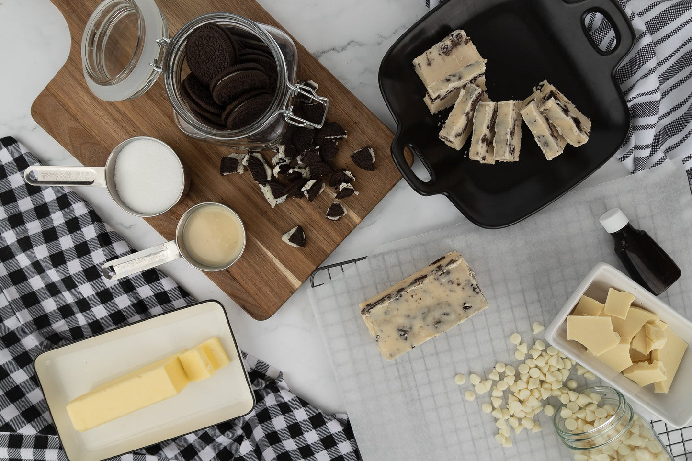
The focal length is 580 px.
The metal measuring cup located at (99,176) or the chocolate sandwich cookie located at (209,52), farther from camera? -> The metal measuring cup
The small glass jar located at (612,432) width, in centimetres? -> 5.4 cm
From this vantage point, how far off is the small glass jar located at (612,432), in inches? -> 18.2 in
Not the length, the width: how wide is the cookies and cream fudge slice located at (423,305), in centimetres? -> 5.3 cm
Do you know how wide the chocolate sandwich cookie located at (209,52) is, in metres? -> 0.041 m
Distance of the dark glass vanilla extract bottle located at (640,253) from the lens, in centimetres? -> 47.5 cm
